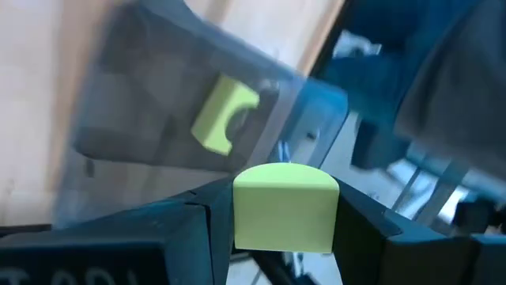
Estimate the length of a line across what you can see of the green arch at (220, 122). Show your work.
Physical span ≈ 6.4 cm
Endpoints: (206, 148), (243, 83)
Span in pixels = √((243 - 206)² + (148 - 83)²) = 75 px
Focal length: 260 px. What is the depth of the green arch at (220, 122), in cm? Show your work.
Distance from the camera = focal length · physical span / span in pixels = 260 · 6.4 / 75 = 22.2 cm
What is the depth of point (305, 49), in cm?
27.7
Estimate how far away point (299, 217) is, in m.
0.089
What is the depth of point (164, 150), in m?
0.235
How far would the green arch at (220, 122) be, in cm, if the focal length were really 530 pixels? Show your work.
Distance from the camera = focal length · physical span / span in pixels = 530 · 6.4 / 75 = 45.2 cm
